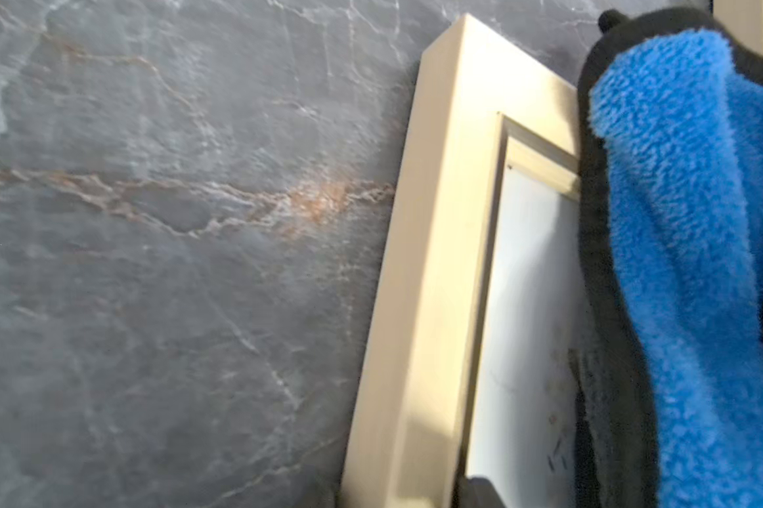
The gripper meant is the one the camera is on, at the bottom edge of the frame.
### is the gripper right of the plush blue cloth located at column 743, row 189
no

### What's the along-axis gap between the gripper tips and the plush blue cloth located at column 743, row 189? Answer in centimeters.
4.1 centimeters

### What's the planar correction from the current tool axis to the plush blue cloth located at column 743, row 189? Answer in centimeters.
right: 9.0 centimeters and up: 5.3 centimeters

